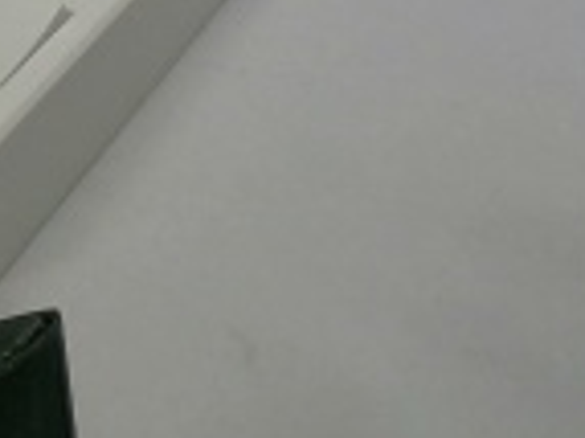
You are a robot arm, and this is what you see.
From the viewpoint of this photo, the power strip at x=6, y=10 is 22cm away.
From the camera's viewpoint, the closer of the point at x=304, y=145 and the point at x=132, y=337 is the point at x=132, y=337.
The camera sees the point at x=255, y=423 at a depth of 16cm.
The picture puts the point at x=480, y=182 at a depth of 19cm.
The point at x=321, y=288 lies at roughly 18cm from the camera.
